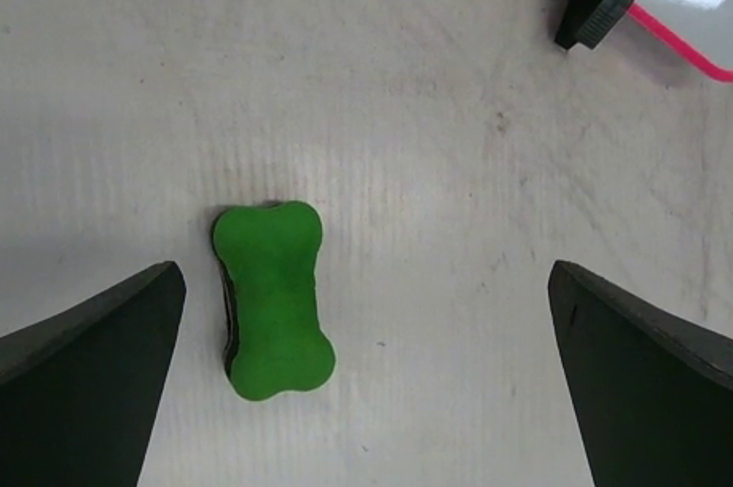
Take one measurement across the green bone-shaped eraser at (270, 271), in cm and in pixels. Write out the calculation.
Actual span ≈ 7.1 cm
Edge pixels: (263, 204), (284, 392)
Span in pixels = sqrt((284 - 263)^2 + (392 - 204)^2) = 189 px
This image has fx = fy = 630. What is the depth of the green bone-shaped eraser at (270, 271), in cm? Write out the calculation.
Distance = focal length * actual span / span in pixels = 630 * 7.1 / 189 = 23.7 cm
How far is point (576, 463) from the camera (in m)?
0.306
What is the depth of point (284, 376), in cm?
23.3
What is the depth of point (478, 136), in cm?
28.4
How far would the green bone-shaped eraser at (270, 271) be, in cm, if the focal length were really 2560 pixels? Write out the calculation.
Distance = focal length * actual span / span in pixels = 2560 * 7.1 / 189 = 96.2 cm
